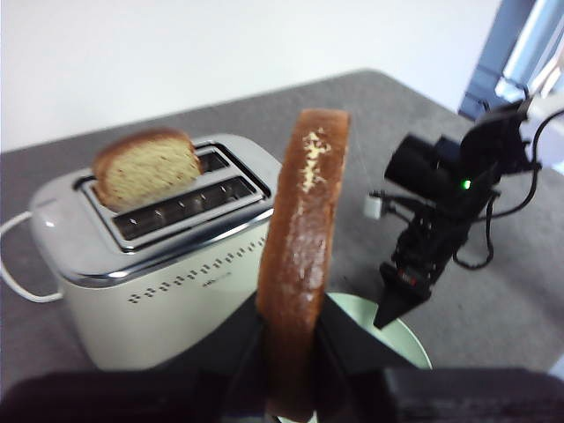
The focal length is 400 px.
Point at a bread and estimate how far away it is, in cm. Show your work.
Position in the image: (296, 255)
Opposite edges: (262, 258), (328, 267)
Span in pixels = √((328 − 262)² + (267 − 258)²) = 67 px
Actual span ≈ 1.7 cm
Depth = focal length × actual span / span in pixels = 400 × 1.7 / 67 = 10.1 cm
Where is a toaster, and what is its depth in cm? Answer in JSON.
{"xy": [152, 275], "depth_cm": 35.0}
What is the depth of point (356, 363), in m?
0.080
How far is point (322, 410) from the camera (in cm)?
10.0
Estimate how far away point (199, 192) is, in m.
0.423
